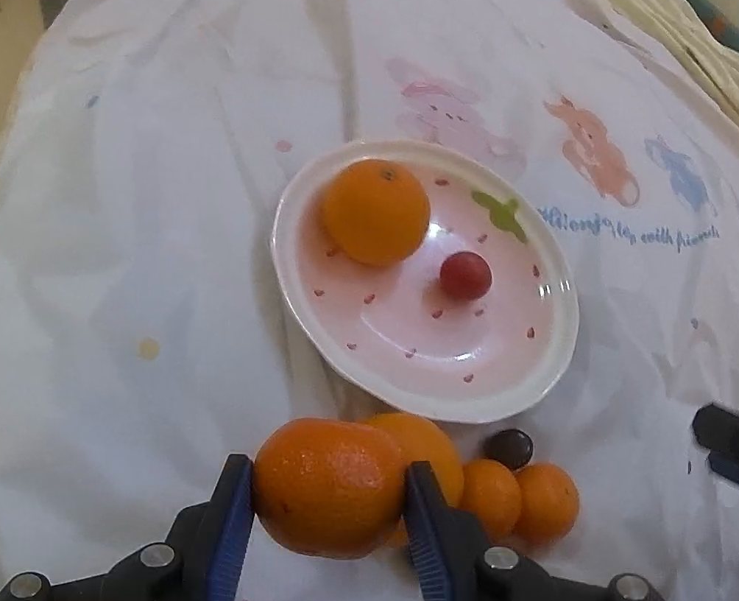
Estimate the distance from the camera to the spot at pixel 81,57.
27.9 cm
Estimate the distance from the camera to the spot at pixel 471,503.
19.2 cm
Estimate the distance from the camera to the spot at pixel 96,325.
18.3 cm
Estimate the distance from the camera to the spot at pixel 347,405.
22.2 cm
